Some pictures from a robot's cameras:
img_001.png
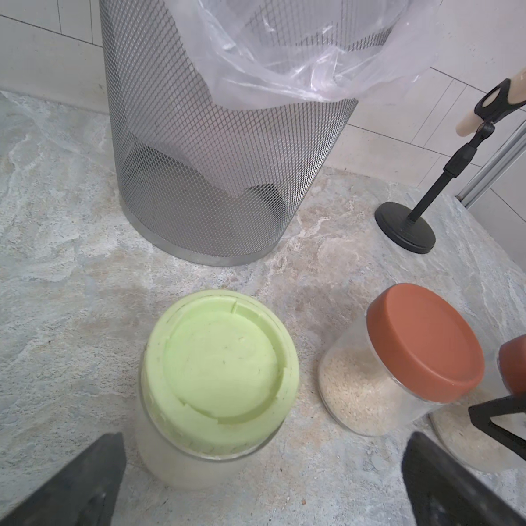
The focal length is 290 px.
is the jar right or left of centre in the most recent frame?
Right
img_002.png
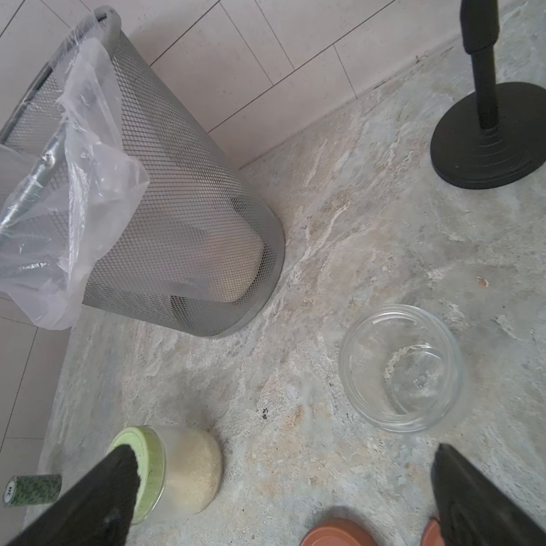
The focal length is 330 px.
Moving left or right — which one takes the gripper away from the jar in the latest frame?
Right
